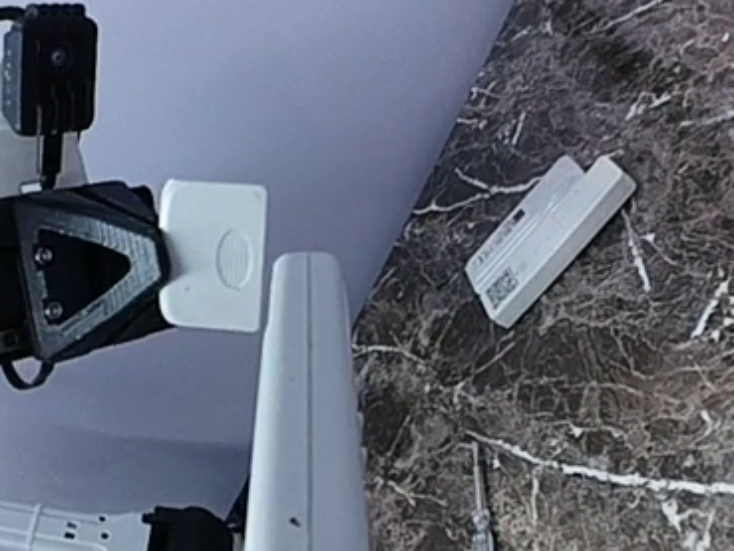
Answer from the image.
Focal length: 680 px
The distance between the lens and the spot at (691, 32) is 485 millimeters.
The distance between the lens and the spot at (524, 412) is 462 millimeters.
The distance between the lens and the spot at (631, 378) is 399 millimeters.
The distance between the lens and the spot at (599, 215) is 473 millimeters.
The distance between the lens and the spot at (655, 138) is 475 millimeters.
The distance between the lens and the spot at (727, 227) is 384 millimeters.
